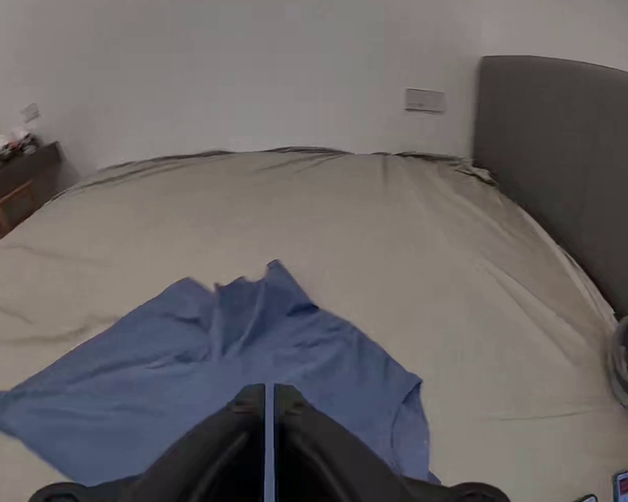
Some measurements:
Operator: From the camera, how far is the spot at (x=70, y=350), in m? A rough figure will do.
Robot: 0.36
Operator: The spot at (x=381, y=93) or the spot at (x=41, y=248): which one is nearer the camera?
Robot: spot at (x=41, y=248)
Operator: What distance is the spot at (x=149, y=52) from the camera at, in m? A rough figure will do.
Robot: 1.01
Operator: Depth of the spot at (x=277, y=164) from the viewer, in m? A rough figure will do.
Robot: 1.12
Operator: what depth is the spot at (x=393, y=142) at
Report lengths in m. A rough figure will do.
Robot: 1.27
